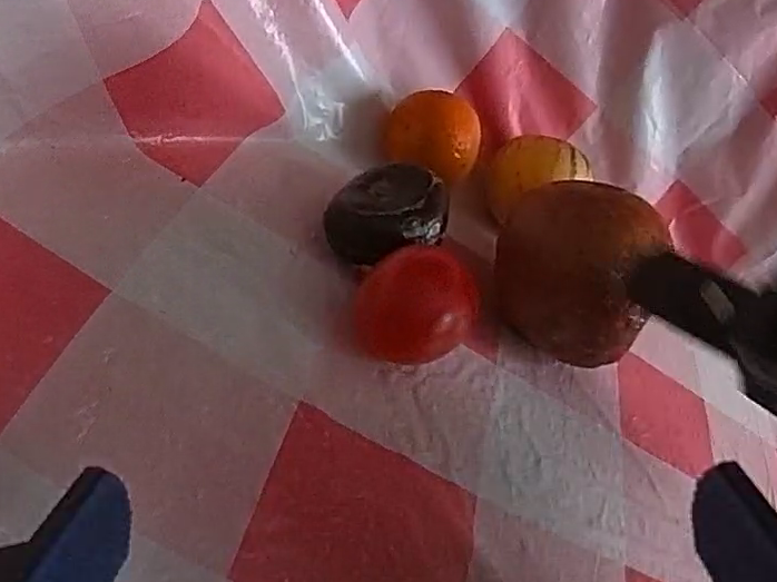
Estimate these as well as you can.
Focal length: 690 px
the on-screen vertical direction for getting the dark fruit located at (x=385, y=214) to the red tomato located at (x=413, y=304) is down
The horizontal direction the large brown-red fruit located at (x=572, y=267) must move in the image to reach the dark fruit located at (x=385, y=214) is left.
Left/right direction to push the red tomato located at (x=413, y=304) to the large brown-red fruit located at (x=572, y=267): right.
